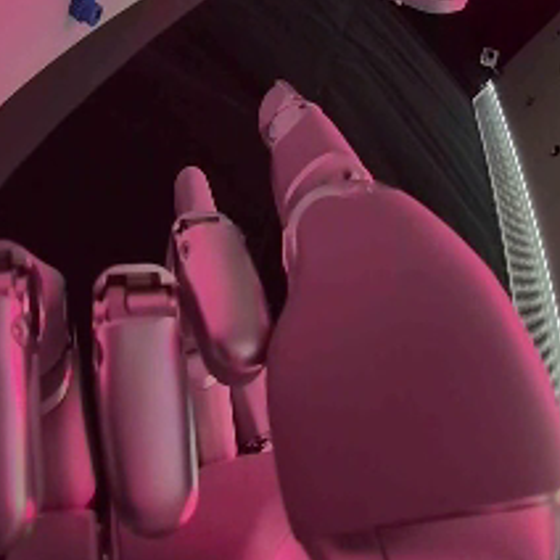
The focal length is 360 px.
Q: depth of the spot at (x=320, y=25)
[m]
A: Around 1.32m.
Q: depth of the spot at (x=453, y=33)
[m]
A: Around 2.33m.
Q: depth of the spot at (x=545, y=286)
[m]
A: Around 1.41m.
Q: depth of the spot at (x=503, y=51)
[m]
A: Around 2.26m.
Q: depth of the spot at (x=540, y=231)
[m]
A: Around 1.54m.
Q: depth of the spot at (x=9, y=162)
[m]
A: Around 0.28m.
